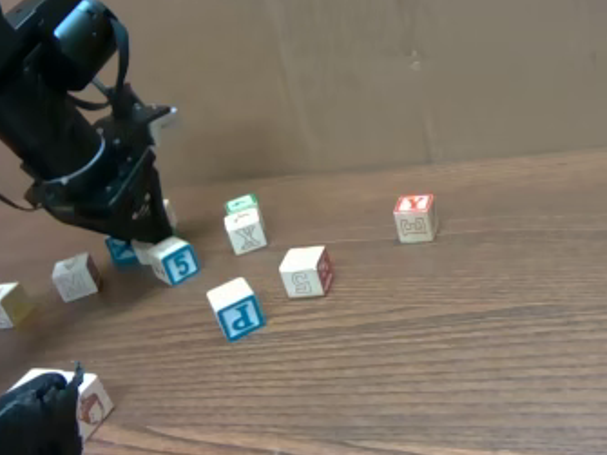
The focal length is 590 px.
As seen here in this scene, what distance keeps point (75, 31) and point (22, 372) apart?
0.868 feet

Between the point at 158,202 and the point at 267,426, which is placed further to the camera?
the point at 158,202

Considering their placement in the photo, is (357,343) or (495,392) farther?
(357,343)

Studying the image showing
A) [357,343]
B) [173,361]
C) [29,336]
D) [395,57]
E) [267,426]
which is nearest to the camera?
[267,426]

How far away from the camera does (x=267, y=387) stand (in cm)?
39.4

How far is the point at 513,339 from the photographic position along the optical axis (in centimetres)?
36.2

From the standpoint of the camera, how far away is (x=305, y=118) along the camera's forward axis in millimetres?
674

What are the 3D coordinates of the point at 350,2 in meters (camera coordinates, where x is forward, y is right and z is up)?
(0.583, 0.048, 0.228)

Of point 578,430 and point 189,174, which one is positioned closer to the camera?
point 578,430

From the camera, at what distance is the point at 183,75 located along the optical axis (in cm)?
71.2

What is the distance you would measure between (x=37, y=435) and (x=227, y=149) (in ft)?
2.181

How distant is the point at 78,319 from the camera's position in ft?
1.788

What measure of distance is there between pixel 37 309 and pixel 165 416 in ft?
0.807

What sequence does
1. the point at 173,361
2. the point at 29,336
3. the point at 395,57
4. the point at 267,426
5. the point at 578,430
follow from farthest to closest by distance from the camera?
the point at 395,57 → the point at 29,336 → the point at 173,361 → the point at 267,426 → the point at 578,430

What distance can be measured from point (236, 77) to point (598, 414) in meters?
0.526

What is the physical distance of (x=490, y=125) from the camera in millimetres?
589

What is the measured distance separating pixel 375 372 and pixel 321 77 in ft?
1.209

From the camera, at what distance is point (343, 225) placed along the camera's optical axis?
0.562m

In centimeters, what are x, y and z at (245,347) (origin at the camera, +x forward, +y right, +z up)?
(43.8, -3.9, -8.5)

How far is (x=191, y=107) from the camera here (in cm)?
73.2

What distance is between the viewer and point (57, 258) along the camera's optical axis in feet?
2.222

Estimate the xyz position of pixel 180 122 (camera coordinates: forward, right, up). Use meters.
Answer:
(0.745, -0.148, 0.130)

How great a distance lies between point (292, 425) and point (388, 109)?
0.375 meters
